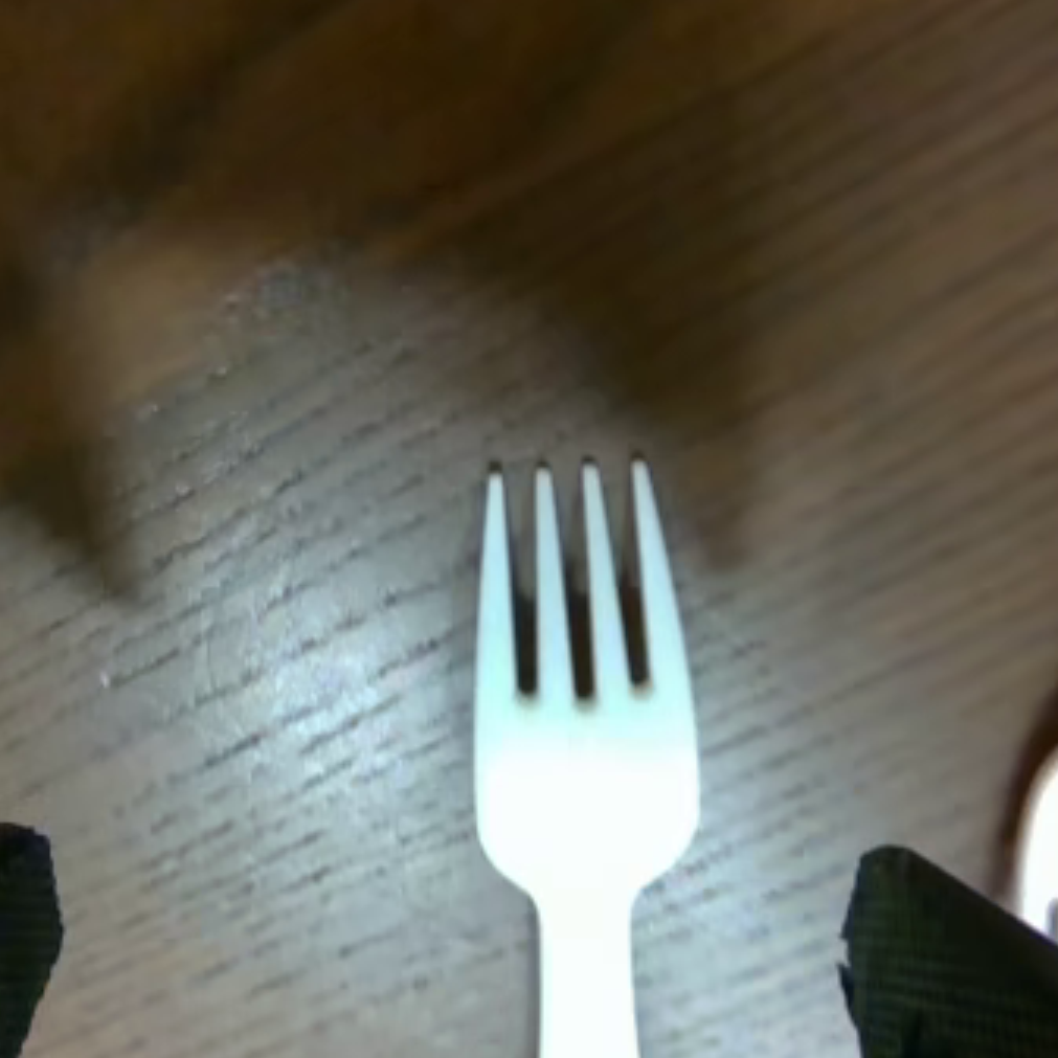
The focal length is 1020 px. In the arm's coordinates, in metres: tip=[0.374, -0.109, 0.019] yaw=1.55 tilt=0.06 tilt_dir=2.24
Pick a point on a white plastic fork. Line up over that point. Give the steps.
White plastic fork: at (582, 758)
Where the gripper would land: (430, 733)
Offset right in the picture ≈ 0.017 m
Offset up in the picture ≈ 0.002 m
Picture right, in the arm's axes = (cos(yaw), sin(yaw)) = (cos(1.55), sin(1.55)) = (0.021, 1.000)
Picture up, in the arm's axes = (-sin(yaw), cos(yaw)) = (-1.000, 0.021)
Move = offset right * picture right + offset up * picture up = 0.017 * (0.021, 1.000) + 0.002 * (-1.000, 0.021) = (-0.002, 0.017) m
Goal = tip + move = (0.374, -0.109) + (-0.002, 0.017) = (0.372, -0.092) m
Distance to move = sqrt((-0.002)^2 + 0.017^2) = 0.017 m
Lined up before the move (within 0.02 m)? 0.017 < 0.02, so yes
